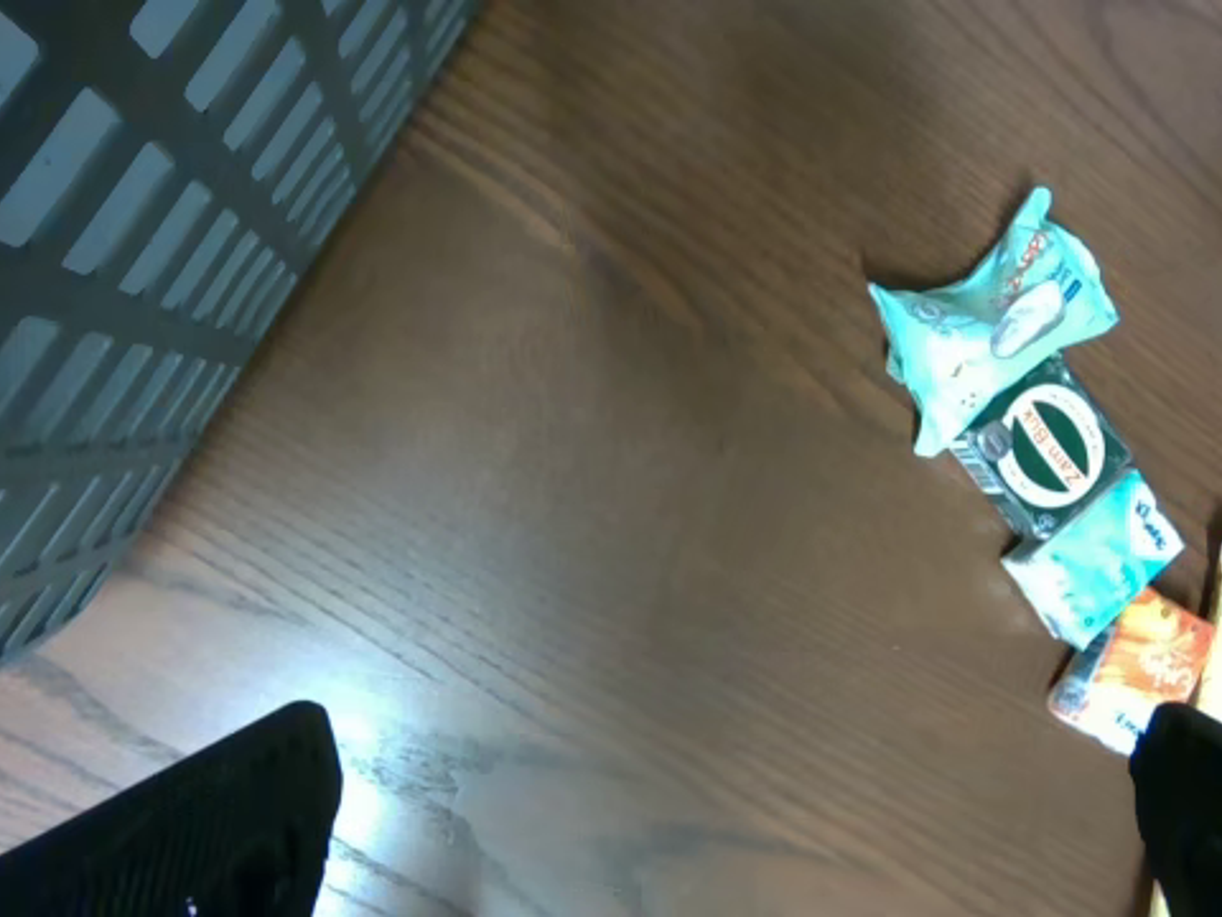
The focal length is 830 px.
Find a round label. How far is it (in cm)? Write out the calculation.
Pixel: (1060, 449)
Edge pixels: (1051, 385), (1051, 508)
Span in the image = 508 - 385 = 123 px
Physical span: about 5.6 cm
Depth = focal length * physical span / span in the image = 830 * 5.6 / 123 = 37.8 cm
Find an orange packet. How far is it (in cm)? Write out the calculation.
Pixel: (1139, 666)
Edge pixels: (1078, 728), (1194, 617)
Span in the image = sqrt((1194 - 1078)^2 + (728 - 617)^2) = 161 px
Physical span: about 7.6 cm
Depth = focal length * physical span / span in the image = 830 * 7.6 / 161 = 39.2 cm
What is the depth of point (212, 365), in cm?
27.4
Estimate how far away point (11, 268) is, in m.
0.145
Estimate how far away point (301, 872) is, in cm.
9.1
